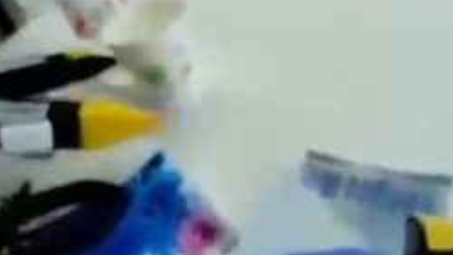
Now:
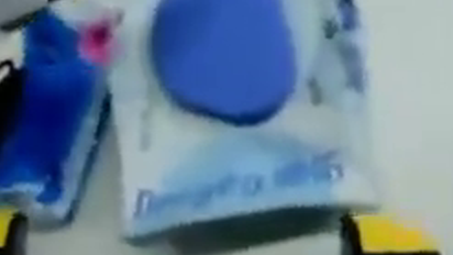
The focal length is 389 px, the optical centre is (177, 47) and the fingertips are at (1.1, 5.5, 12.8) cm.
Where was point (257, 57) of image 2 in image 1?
out of view
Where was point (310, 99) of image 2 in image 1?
out of view
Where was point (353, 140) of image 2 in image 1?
out of view
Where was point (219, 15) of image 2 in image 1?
out of view
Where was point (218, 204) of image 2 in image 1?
out of view
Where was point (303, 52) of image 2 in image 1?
out of view
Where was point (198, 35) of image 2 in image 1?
out of view
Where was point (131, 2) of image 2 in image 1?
[246, 239]
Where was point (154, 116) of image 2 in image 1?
out of view
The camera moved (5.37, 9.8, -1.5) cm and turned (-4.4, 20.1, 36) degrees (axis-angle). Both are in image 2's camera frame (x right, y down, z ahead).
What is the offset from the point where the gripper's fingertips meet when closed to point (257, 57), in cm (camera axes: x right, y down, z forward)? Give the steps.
In image 1: out of view, so can't triangulate
Estimated depth ≈ 17.8 cm
Right of the camera = (x - centre x) × depth / focal length = (257 - 177) × 17.8 / 389 = 3.7 cm
Down from the camera = (y - centre y) × depth / focal length = (57 - 47) × 17.8 / 389 = 0.5 cm
From the fingertips = (right, down, depth) - fingertips = (3.7, 0.5, 17.8) - (1.1, 5.5, 12.8) = (2.6, -5.0, 5.0) cm
Is that point where the fingertips would close? no
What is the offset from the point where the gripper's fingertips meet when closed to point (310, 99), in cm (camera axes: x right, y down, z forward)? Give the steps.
In image 1: out of view, so can't triangulate
Estimated depth ≈ 15.7 cm
Right of the camera ≈ 5.6 cm
Down from the camera ≈ 2.2 cm
From the fingertips = (right, down, depth) - fingertips = (5.6, 2.2, 15.7) - (1.1, 5.5, 12.8) = (4.5, -3.3, 2.9) cm
Is that point where the fingertips would close? no
